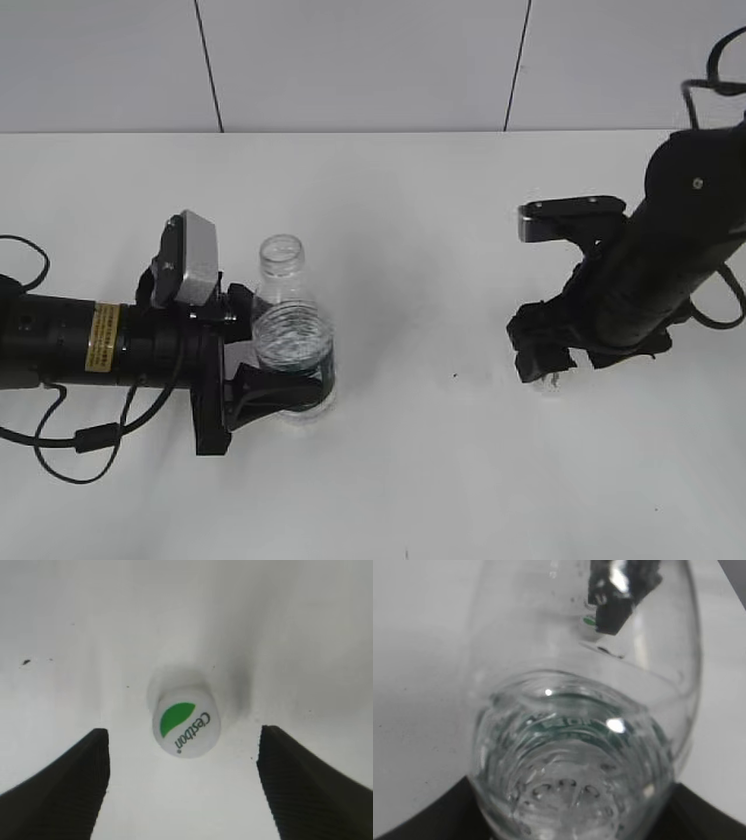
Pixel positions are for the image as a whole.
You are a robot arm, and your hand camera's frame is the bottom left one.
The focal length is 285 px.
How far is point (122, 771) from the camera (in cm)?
14.6
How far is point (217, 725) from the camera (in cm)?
12.3
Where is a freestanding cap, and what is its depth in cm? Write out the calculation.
Pixel: (186, 725)
Edge pixels: (177, 687), (194, 757)
Apparent span = √((194 - 177)² + (757 - 687)²) = 72 px
Actual span ≈ 3.2 cm
Distance from the camera = focal length · actual span / apparent span = 285 · 3.2 / 72 = 12.7 cm
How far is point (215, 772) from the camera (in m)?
0.141
